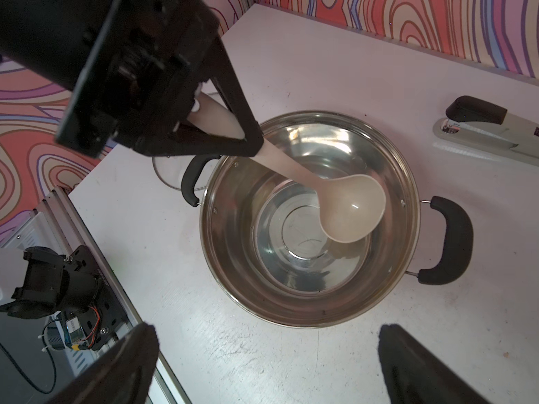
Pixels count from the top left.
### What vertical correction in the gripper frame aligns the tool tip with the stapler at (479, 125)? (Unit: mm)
Up 35 millimeters.

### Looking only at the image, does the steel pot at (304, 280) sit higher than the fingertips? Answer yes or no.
Yes.

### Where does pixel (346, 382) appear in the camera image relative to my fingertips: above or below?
Below.

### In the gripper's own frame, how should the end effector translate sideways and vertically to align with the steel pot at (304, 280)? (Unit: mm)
Right 49 millimeters, then down 169 millimeters.

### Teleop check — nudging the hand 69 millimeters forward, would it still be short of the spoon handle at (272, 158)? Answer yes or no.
Yes.

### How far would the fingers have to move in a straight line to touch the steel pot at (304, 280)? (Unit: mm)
Roughly 275 millimeters.

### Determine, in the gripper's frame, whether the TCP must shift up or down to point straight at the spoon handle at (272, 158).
Up.

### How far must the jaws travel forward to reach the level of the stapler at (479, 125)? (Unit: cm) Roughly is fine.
Roughly 29 centimeters.

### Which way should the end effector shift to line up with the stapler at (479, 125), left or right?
Right.

